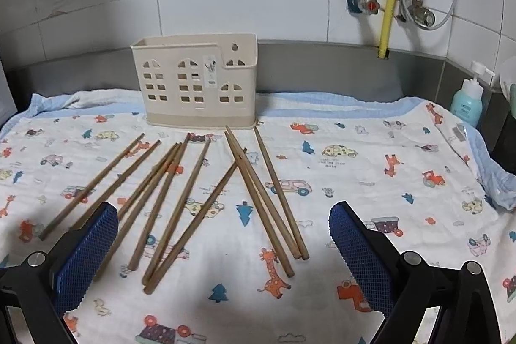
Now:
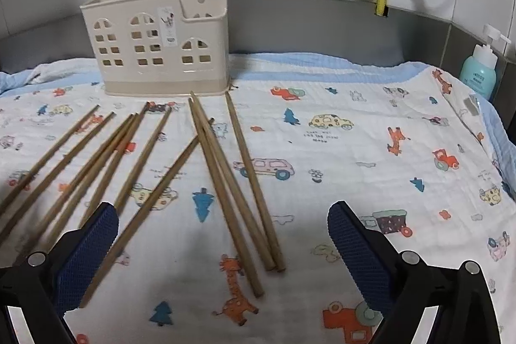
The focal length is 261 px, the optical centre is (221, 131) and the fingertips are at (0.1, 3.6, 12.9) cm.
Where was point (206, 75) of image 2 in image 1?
[239, 112]
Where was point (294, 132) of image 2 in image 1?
[310, 160]
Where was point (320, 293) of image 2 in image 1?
[335, 274]
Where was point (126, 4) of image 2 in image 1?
[175, 49]
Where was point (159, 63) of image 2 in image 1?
[200, 101]
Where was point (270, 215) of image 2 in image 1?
[295, 220]
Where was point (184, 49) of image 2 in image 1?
[222, 90]
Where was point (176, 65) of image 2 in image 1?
[215, 103]
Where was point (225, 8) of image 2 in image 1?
[256, 57]
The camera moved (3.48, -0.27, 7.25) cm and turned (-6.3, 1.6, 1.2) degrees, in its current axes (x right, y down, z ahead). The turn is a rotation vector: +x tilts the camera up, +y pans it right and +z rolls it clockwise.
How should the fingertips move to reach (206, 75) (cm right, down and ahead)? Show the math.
Same point in image 1: (239, 112)
Lens distortion: small
Without the rotation = (239, 112) rotated by (6.3, -1.6, -1.2) degrees = (231, 83)
Shift in x = 231 − 206 = 25 px
Pixels from centre = 231 − 221 = 10 px
Depth = (focal length × move right − pixels from centre × move ahead) / shift = (261 × 3.48 − 10 × 7.25) / 25 = (908.28 − 72.5) / 25 = 835.78 / 25 = 33.4 cm
Right of the camera ≈ -1.9 cm
Down from the camera ≈ -7.4 cm
Offset = (right, down, depth) − fingertips = (-1.9, -7.4, 33.4) − (0.1, 3.6, 12.9) = (-2.0, -11.0, 20.5) cm
Would closing now pinch that exact spot? no
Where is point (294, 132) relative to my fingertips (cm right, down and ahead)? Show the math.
Same point in image 1: (310, 160)
Lens distortion: small
Without the rotation = (310, 160) rotated by (6.3, -1.6, -1.2) degrees = (302, 129)
Shift in x = 302 − 294 = 8 px, too small to triangulate
Depth by eye ≈ 27.8 cm
Right of the camera ≈ 8.0 cm
Down from the camera ≈ 0.1 cm
Offset = (right, down, depth) − fingertips = (8.0, 0.1, 27.8) − (0.1, 3.6, 12.9) = (7.9, -3.5, 14.9) cm
Would closing now pinch that exact spot? no
